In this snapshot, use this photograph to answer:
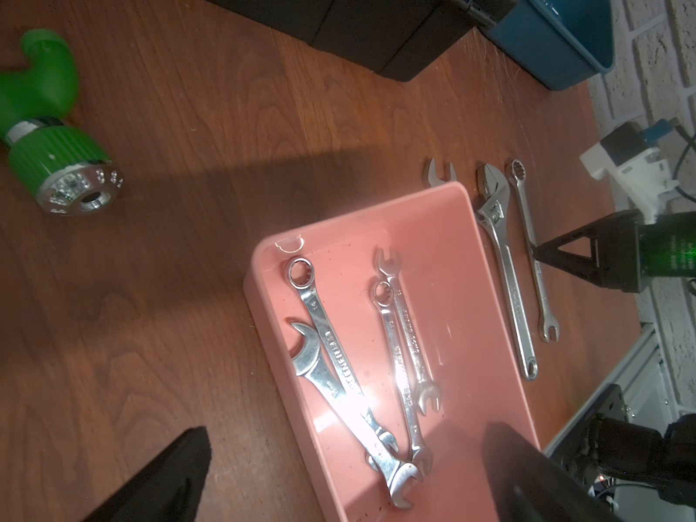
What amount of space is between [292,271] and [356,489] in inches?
6.69

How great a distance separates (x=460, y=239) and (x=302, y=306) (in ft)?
0.42

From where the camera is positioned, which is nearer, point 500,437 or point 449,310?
point 500,437

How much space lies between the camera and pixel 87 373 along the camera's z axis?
16.3cm

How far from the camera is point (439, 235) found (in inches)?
9.16

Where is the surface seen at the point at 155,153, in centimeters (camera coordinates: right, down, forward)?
(-12.4, -6.5, 19.0)

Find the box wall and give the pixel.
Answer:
(281,360)

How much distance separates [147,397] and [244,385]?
55mm

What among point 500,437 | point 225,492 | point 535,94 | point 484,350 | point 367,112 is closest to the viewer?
point 500,437

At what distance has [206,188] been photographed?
0.666 feet

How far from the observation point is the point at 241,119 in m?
0.22

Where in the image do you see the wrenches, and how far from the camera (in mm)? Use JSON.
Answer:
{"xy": [335, 355], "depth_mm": 230}

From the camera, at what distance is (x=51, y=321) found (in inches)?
6.24

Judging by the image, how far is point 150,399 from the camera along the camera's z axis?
0.576 feet

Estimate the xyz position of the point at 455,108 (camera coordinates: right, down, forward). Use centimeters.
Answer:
(12.6, -16.7, 34.2)

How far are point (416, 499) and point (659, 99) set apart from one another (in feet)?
2.28

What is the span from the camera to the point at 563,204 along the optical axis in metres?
0.45

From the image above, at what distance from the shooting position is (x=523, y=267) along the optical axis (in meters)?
0.38
